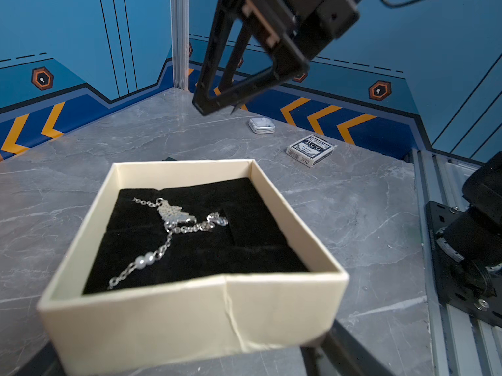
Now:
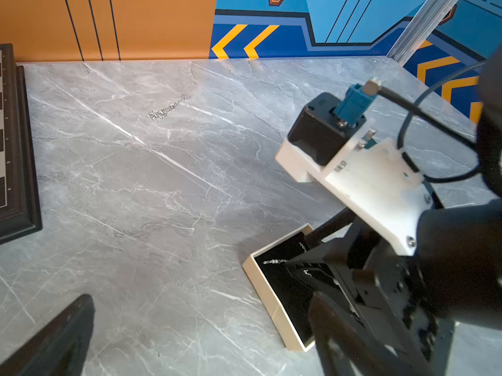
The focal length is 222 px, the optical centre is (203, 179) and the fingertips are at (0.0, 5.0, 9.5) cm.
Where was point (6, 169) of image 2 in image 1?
out of view
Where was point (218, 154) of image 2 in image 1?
[34, 256]
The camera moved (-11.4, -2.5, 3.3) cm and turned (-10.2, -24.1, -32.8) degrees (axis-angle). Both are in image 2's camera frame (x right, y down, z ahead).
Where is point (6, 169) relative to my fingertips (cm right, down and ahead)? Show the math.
In image 1: out of view, so can't triangulate
Depth ≈ 23.7 cm
Right of the camera = (x - centre x) · depth / focal length = (6 - 203) · 23.7 / 222 = -21.0 cm
Down from the camera = (y - centre y) · depth / focal length = (169 - 179) · 23.7 / 222 = -1.1 cm
From the fingertips = (right, down, depth) - fingertips = (-21.0, -1.1, 23.7) - (0.0, 5.0, 9.5) = (-21.0, -6.1, 14.2) cm
Would closing now pinch that exact spot? no
